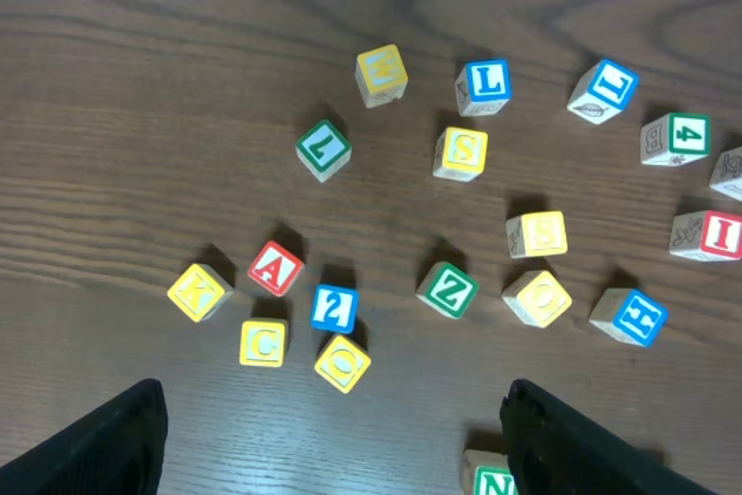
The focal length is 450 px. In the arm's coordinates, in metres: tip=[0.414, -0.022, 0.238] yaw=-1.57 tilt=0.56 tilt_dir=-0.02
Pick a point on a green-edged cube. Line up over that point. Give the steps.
Green-edged cube: at (322, 145)
Spot straight below the gripper: (322, 330)
Offset right in the image ≈ -0.003 m
Offset up in the image ≈ 0.130 m
Image right, in the arm's axes = (cos(yaw), sin(yaw)) = (cos(-1.57), sin(-1.57)) = (0.001, -1.000)
Image up, in the arm's axes = (-sin(yaw), cos(yaw)) = (1.000, 0.001)
Move = offset right × image right + offset up × image up = -0.003 × (0.001, -1.000) + 0.130 × (1.000, 0.001) = (0.130, 0.003) m
Goal = tip + move = (0.414, -0.022) + (0.130, 0.003) = (0.544, -0.019) m
Distance to move = √(0.130² + 0.003²) = 0.130 m
Lined up to begin with (within 0.02 m)? 0.130 ≥ 0.02, so no
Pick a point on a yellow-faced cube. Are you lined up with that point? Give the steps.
Yellow-faced cube: at (344, 359)
Spot straight below the gripper: (322, 330)
Offset right in the image ≈ 0.015 m
Offset up in the image ≈ -0.020 m
Image right, in the arm's axes = (cos(yaw), sin(yaw)) = (cos(-1.57), sin(-1.57)) = (0.001, -1.000)
Image up, in the arm's axes = (-sin(yaw), cos(yaw)) = (1.000, 0.001)
Move = offset right × image right + offset up × image up = 0.015 × (0.001, -1.000) + (-0.020) × (1.000, 0.001) = (-0.020, -0.015) m
Goal = tip + move = (0.414, -0.022) + (-0.020, -0.015) = (0.394, -0.037) m
Distance to move = √((-0.020)² + (-0.015)²) = 0.025 m
Lined up (within 0.02 m)? 0.025 ≥ 0.02, so no
